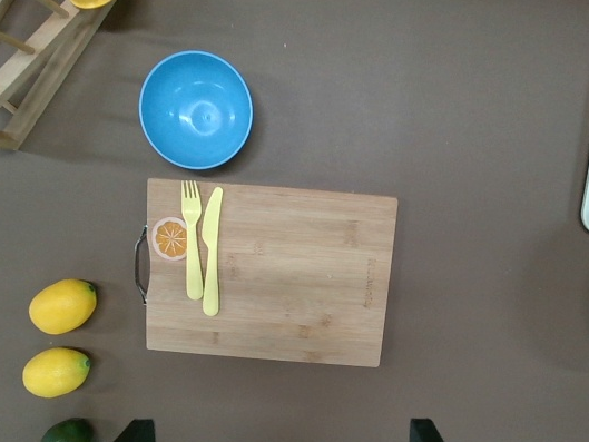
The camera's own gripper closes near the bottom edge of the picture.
Along the approach direction, how far is the bamboo cutting board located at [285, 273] past the fingertips? Tell me briefly.
=> I'd say 42.3 cm.
